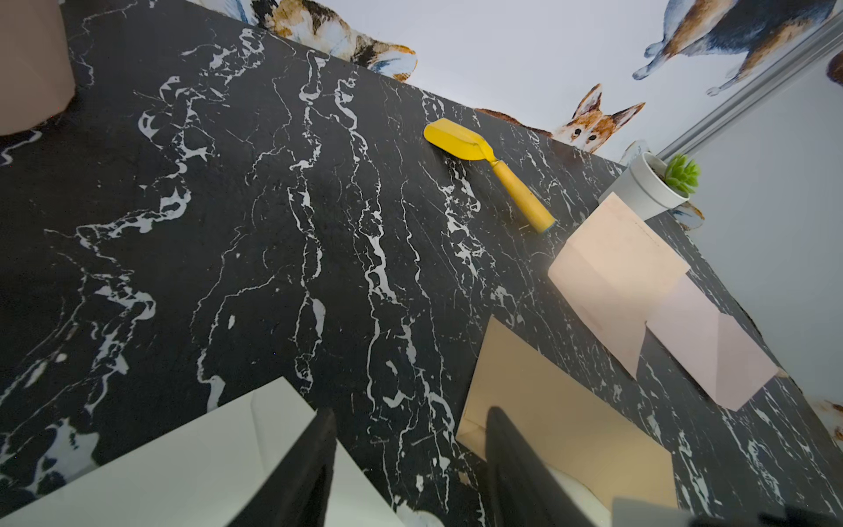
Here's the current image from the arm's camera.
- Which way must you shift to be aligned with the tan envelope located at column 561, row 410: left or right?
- right
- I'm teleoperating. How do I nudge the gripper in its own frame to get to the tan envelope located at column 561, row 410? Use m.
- right by 0.131 m, down by 0.141 m, forward by 0.111 m
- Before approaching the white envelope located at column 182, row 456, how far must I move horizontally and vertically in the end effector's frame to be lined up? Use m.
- left by 0.110 m, down by 0.056 m
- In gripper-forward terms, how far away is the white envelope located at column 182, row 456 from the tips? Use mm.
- 23 mm
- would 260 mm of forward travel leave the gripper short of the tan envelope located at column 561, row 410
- no
